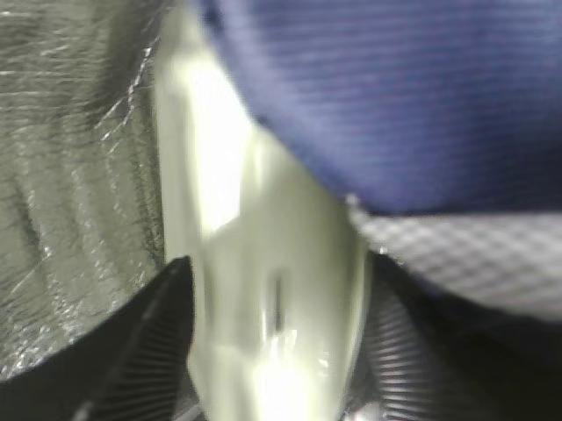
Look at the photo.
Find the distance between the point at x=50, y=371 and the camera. The depth is 0.068 meters.
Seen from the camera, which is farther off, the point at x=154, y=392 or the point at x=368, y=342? That would be the point at x=368, y=342.
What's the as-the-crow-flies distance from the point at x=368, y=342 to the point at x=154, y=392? Looks like 0.057 meters.
